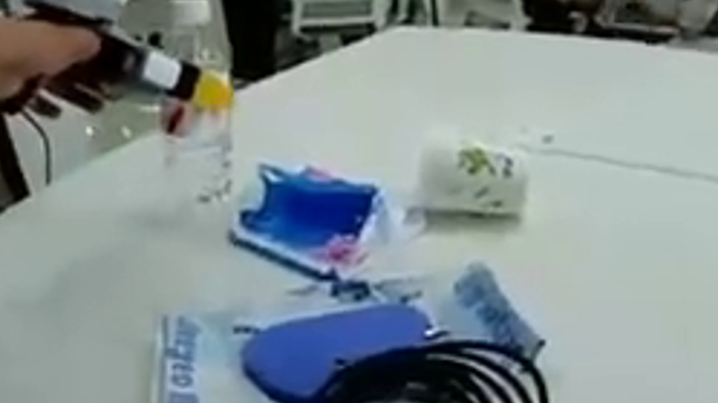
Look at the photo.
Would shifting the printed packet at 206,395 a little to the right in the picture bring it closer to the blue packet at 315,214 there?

Yes.

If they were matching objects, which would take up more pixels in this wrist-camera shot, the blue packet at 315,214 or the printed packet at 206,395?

The printed packet.

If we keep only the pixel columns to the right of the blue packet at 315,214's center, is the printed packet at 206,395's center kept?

No.

